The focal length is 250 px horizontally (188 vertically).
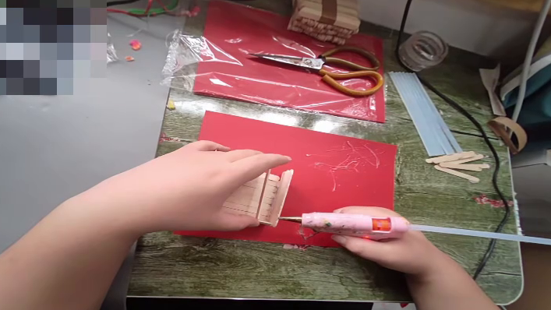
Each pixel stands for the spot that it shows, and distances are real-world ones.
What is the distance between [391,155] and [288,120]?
0.176 m

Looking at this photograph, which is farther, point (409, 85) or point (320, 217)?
point (409, 85)

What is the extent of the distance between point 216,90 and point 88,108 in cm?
15.6

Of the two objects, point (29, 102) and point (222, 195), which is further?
point (29, 102)

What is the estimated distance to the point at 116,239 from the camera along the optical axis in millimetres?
170

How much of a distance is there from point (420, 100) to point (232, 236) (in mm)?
416

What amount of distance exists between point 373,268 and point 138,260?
0.985 ft

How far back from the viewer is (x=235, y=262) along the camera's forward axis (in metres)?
0.274

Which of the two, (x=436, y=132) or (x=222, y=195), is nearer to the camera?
(x=222, y=195)

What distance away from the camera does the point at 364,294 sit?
0.306m

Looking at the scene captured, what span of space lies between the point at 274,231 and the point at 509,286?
1.340ft

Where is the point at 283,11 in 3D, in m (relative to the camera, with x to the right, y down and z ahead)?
(0.009, -0.298, 0.437)

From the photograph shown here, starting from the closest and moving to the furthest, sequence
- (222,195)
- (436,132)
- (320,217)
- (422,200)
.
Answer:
1. (222,195)
2. (320,217)
3. (422,200)
4. (436,132)

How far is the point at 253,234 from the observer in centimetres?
29.1

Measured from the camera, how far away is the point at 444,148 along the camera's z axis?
0.433 meters

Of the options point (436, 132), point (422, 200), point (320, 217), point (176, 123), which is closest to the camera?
point (320, 217)

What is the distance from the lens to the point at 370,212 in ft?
0.938

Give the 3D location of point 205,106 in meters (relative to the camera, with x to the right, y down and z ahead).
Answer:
(-0.093, -0.084, 0.332)

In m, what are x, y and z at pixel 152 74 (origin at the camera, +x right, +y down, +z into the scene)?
(-0.160, -0.134, 0.325)

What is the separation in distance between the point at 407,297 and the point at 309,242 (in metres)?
0.177

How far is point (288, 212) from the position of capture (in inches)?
12.67

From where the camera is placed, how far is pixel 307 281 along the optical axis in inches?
11.43

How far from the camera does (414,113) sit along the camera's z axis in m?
0.438
